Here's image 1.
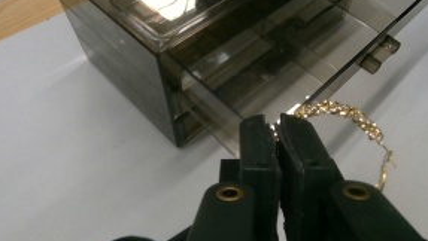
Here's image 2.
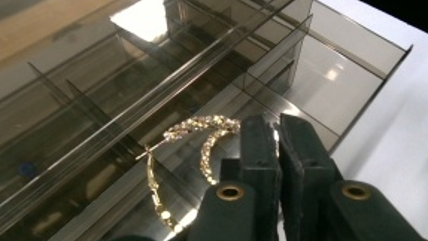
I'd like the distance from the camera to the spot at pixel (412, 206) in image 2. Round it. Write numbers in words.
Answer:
twenty-three centimetres
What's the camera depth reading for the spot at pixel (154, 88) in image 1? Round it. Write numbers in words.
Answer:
twenty-one centimetres
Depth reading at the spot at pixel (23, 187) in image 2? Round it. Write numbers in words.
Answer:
thirteen centimetres
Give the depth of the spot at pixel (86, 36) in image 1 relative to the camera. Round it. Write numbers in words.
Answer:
twenty-six centimetres
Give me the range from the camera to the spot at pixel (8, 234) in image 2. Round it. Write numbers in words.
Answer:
thirteen centimetres
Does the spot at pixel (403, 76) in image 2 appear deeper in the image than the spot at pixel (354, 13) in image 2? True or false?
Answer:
false
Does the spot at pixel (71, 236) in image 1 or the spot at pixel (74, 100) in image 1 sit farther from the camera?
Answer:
the spot at pixel (74, 100) in image 1
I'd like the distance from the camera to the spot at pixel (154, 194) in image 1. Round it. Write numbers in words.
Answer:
twenty-four centimetres
